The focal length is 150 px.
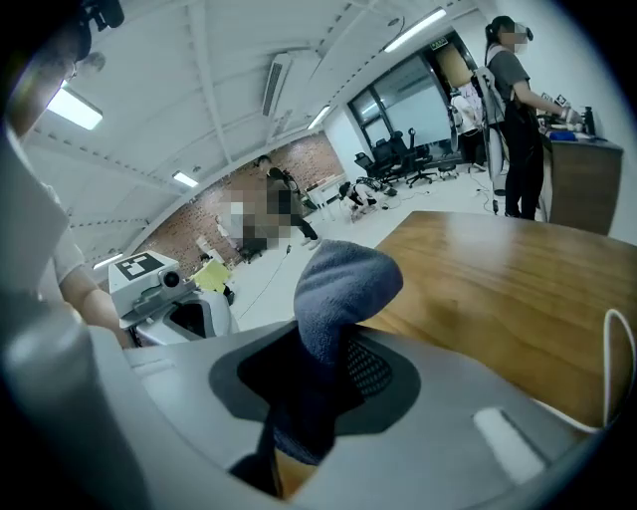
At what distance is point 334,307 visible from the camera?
3.28 inches

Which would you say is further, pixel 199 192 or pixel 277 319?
pixel 199 192

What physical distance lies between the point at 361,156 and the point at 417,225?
12.957 feet

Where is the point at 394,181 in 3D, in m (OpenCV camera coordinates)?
(1.820, -1.659, 3.254)

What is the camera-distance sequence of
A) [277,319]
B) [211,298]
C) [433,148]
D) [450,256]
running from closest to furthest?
[211,298]
[450,256]
[277,319]
[433,148]

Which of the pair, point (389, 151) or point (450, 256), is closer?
point (450, 256)

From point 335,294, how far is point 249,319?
206.9 centimetres

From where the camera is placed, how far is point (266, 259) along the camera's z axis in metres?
3.358

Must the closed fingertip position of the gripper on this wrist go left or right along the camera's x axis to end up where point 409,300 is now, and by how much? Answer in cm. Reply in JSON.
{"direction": "right", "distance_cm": 12.7}

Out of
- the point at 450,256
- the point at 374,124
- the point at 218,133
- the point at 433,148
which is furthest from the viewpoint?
the point at 374,124

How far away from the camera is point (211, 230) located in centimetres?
383.3

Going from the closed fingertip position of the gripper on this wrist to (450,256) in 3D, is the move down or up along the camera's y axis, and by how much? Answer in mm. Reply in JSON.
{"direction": "up", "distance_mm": 43}

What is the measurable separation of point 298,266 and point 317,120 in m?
4.047

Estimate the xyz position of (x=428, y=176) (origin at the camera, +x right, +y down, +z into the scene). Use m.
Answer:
(2.070, -1.395, 2.334)

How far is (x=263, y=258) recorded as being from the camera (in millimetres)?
3508

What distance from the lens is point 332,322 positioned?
0.267 feet

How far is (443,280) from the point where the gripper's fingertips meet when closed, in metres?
0.187

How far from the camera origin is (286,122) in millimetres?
3100

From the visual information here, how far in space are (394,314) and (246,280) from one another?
3.151 m

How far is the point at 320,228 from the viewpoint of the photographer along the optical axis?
10.327ft

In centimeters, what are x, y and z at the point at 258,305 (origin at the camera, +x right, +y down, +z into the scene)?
(-83.5, 75.2, 191.1)

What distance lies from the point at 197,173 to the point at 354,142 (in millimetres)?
4580

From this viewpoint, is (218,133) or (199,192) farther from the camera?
(199,192)

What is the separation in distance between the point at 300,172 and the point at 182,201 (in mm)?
3734

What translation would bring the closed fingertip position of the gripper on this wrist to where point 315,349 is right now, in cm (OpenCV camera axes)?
(0.4, 0.8, -2.3)

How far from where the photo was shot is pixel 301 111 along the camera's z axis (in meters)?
3.051

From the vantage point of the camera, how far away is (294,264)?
7.881 ft
